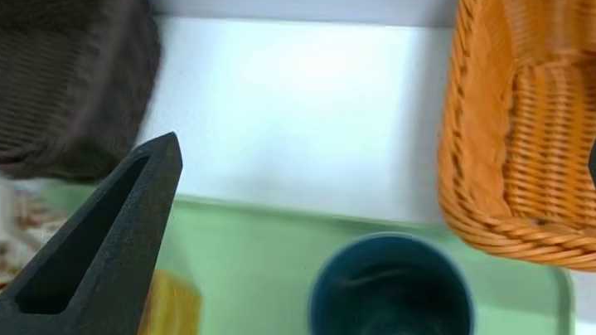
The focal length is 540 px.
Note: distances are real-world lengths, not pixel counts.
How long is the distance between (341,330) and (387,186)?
0.12 meters

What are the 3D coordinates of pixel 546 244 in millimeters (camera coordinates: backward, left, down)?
(-242, -116, 36)

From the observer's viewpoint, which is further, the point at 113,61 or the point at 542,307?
the point at 113,61

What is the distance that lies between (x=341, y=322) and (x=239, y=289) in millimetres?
105

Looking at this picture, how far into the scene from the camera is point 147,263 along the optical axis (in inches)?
4.02

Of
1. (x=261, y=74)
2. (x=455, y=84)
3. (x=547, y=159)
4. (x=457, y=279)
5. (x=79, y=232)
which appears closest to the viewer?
(x=79, y=232)

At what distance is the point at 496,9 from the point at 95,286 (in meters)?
0.31

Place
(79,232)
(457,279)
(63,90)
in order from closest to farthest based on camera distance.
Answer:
(79,232), (457,279), (63,90)

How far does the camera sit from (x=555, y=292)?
0.31 m

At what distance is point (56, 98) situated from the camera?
1.519 ft

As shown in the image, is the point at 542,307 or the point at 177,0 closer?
the point at 542,307

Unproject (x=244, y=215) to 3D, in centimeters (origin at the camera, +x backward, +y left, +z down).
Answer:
(-37.9, 3.7, 3.3)

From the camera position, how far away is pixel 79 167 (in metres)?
0.36

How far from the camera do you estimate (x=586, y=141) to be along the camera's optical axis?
13.22 inches

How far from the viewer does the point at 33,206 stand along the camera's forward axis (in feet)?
0.68

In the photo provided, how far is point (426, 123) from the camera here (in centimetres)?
38.1

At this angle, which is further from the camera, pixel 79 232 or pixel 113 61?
pixel 113 61

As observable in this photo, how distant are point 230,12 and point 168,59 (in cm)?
6.6

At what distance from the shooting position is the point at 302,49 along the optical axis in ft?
1.43

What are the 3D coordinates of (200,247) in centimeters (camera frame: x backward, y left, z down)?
(-37.6, 6.7, 5.5)

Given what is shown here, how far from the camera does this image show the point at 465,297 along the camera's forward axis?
0.23 meters

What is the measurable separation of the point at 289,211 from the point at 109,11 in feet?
0.57

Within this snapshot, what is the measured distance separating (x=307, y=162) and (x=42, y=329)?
1.049 feet
